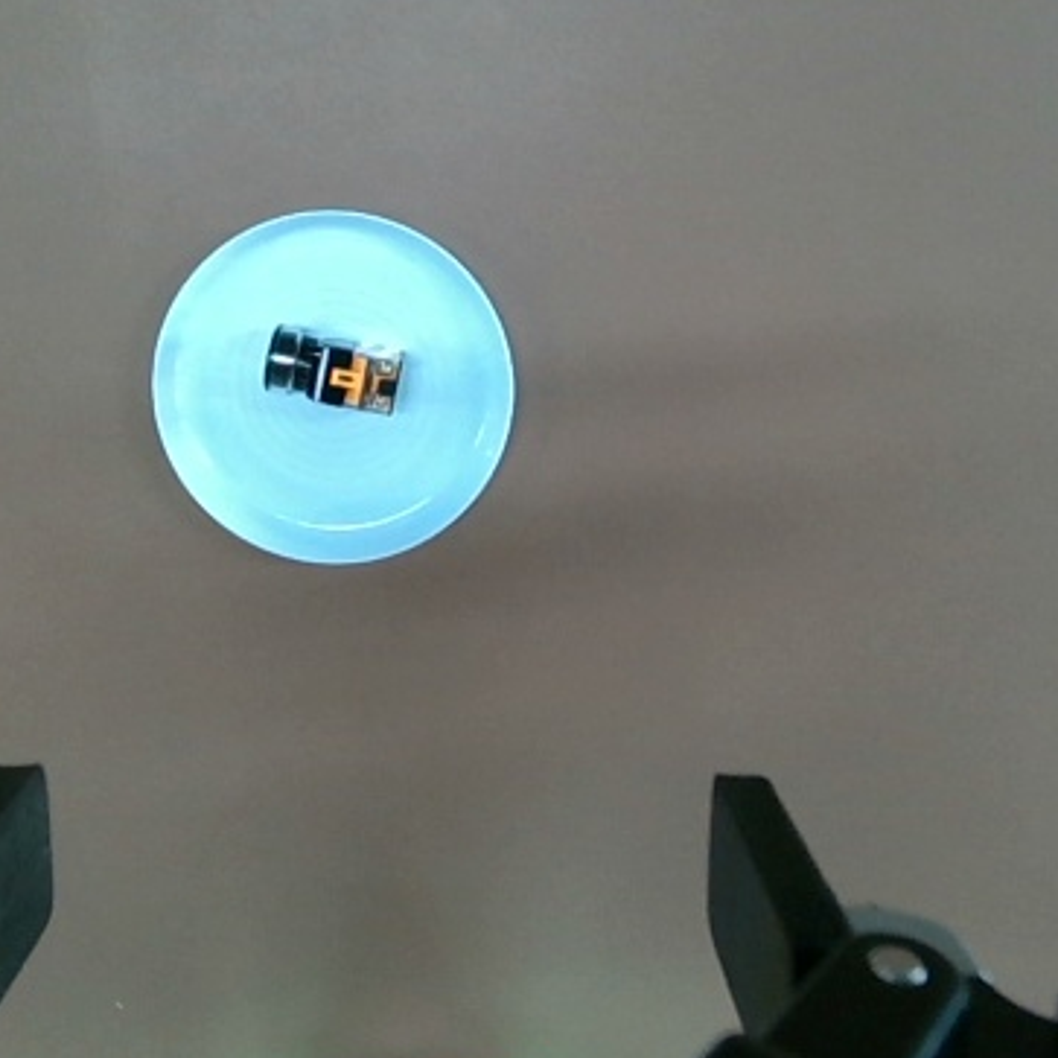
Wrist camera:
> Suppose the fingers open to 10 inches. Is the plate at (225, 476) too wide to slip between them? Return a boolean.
false
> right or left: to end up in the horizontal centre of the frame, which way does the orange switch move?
right
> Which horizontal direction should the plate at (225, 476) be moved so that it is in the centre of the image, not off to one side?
right
